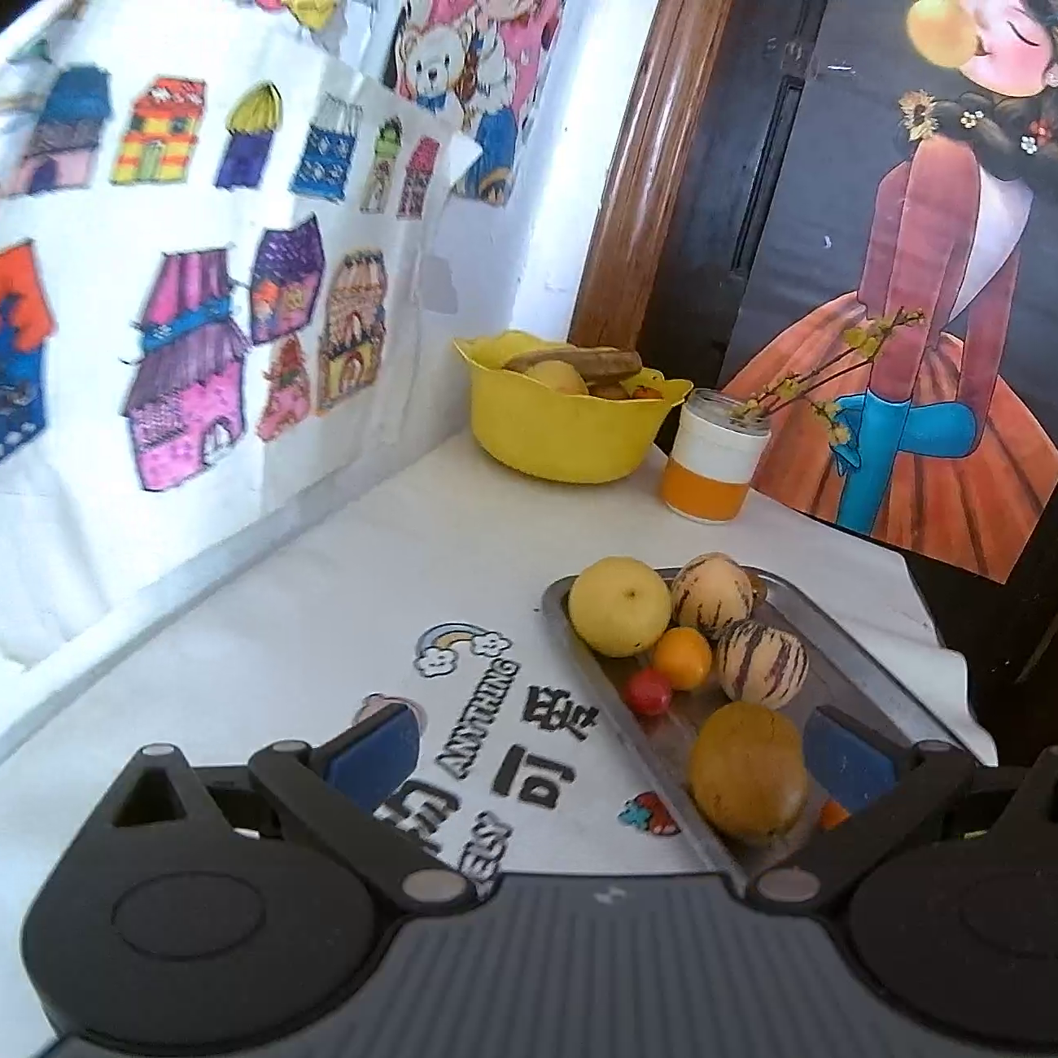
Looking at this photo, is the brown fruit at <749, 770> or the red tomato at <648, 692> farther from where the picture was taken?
The red tomato.
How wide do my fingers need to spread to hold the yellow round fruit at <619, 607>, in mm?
57 mm.
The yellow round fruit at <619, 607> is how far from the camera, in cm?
31.9 cm.
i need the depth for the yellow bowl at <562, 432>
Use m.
0.483 m.
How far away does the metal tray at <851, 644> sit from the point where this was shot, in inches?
15.7 in.
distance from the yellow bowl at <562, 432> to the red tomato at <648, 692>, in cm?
25.3 cm.
